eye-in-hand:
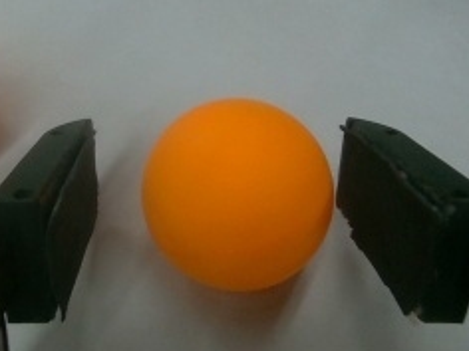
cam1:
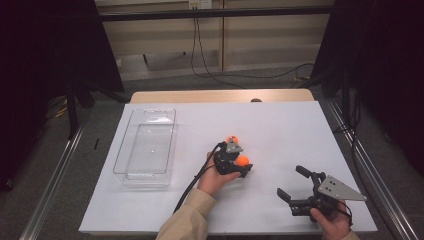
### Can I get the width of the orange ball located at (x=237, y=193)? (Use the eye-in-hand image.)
37mm.

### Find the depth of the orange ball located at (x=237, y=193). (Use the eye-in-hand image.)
75mm.

